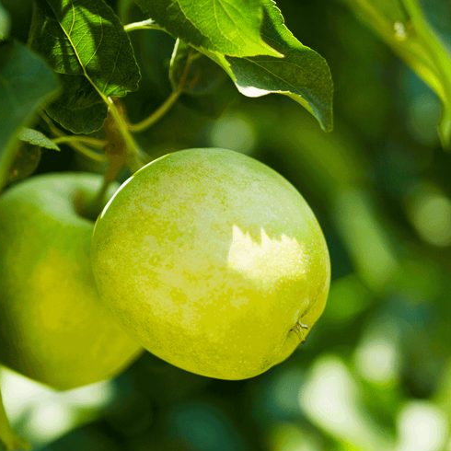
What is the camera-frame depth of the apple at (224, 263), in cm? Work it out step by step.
Opposite edges: (90, 260), (330, 260)
True size across the line of sight ≈ 6.5 cm
Size in the image = 330 − 90 = 240 px
Focal length ≈ 2740 px
Depth = focal length × true size ÷ size in the image = 2740 × 6.5 ÷ 240 = 74.2 cm
